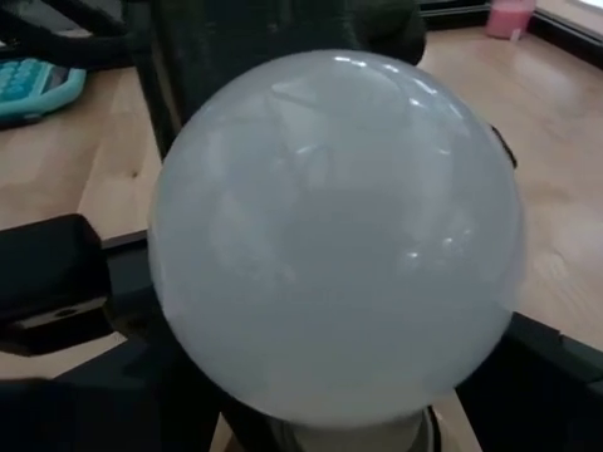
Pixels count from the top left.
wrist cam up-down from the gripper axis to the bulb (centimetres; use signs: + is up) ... +3.6
